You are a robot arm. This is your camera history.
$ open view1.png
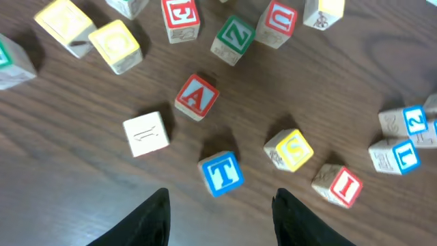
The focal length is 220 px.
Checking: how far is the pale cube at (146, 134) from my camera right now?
About 179 millimetres.

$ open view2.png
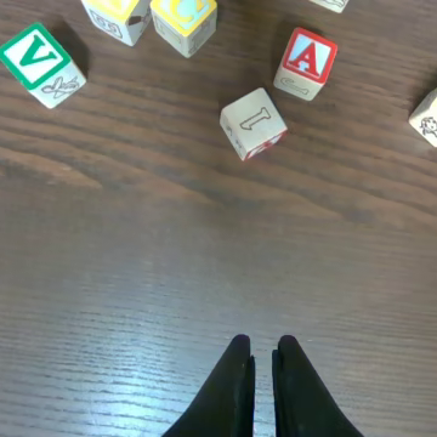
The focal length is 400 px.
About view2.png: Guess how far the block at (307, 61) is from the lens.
About 242 millimetres.

